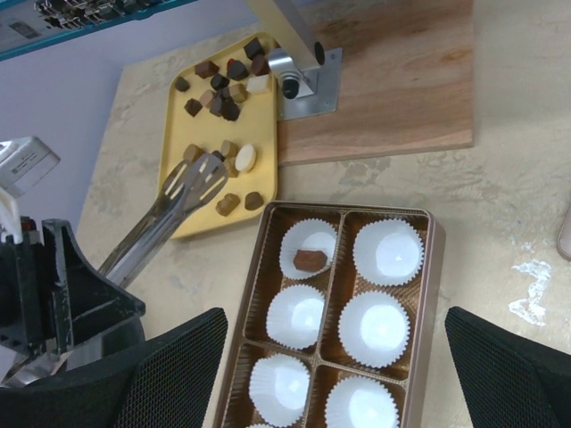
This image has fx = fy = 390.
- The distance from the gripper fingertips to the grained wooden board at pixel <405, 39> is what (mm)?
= 440
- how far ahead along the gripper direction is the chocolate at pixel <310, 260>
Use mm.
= 214
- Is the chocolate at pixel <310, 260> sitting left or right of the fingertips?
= left
